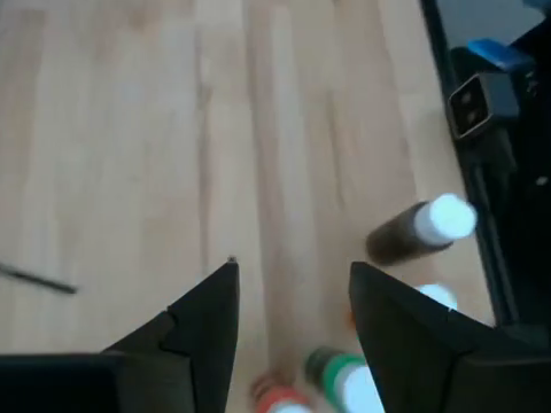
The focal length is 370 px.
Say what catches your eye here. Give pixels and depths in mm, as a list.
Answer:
- green bottle (340, 373): 198 mm

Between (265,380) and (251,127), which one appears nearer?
(265,380)

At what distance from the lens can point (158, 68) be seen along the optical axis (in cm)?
33.1

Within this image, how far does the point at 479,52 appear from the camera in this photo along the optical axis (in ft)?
1.230

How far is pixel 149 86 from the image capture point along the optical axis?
324mm

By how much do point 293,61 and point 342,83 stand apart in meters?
0.050

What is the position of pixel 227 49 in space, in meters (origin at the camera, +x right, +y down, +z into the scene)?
(-0.045, -0.146, 0.345)

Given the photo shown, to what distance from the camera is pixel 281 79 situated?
0.343 meters

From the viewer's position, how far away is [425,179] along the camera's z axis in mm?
331

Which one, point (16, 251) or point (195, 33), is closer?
point (16, 251)

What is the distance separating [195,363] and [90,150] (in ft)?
0.943

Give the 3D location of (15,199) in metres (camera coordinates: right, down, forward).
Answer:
(-0.206, -0.006, 0.282)

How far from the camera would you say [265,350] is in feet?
0.900

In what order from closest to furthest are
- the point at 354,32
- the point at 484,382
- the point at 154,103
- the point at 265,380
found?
1. the point at 484,382
2. the point at 265,380
3. the point at 154,103
4. the point at 354,32

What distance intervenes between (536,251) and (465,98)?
0.144 meters

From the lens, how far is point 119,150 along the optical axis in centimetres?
30.4

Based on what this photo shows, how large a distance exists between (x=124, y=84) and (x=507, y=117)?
317mm

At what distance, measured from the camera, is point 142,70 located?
0.328m
